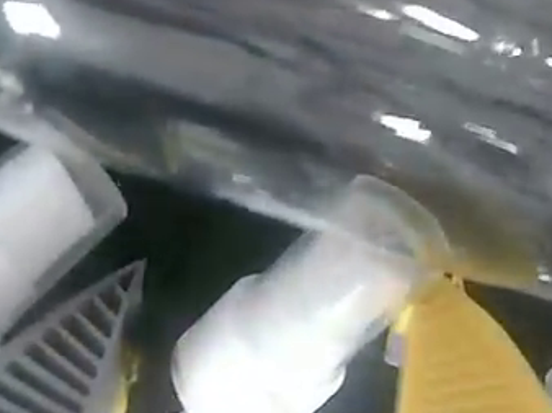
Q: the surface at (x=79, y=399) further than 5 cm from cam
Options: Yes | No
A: Yes
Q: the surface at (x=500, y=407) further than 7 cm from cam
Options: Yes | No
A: Yes
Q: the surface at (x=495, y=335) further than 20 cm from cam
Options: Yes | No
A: No
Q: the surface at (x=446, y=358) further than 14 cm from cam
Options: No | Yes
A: No
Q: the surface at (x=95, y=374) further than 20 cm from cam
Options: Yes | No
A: No
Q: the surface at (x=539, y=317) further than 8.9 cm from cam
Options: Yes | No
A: Yes
